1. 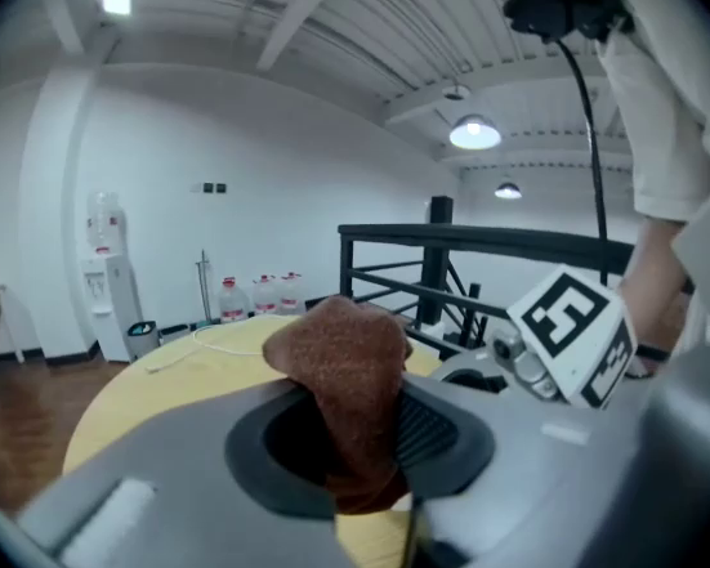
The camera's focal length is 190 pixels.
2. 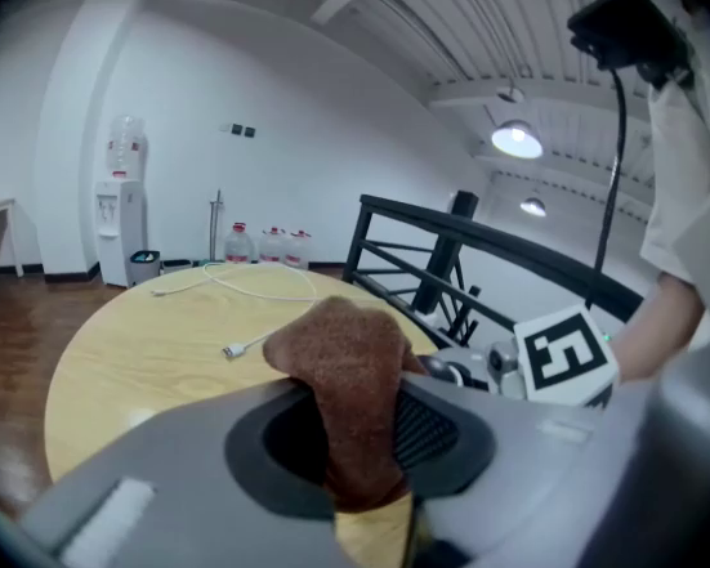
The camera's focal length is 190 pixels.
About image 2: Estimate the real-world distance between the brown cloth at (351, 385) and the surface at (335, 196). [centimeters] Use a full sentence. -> The vector from the brown cloth at (351, 385) to the surface at (335, 196) has a length of 223.4 cm.
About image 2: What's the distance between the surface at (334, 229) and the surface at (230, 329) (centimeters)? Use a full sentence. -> The 3D distance between the surface at (334, 229) and the surface at (230, 329) comes to 209.8 cm.
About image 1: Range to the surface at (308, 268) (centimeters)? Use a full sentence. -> The distance between the lens and the surface at (308, 268) is 217.1 cm.
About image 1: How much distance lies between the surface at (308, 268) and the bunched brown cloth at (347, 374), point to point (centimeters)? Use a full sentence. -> Measured point to point, the surface at (308, 268) and the bunched brown cloth at (347, 374) are 216.9 cm apart.
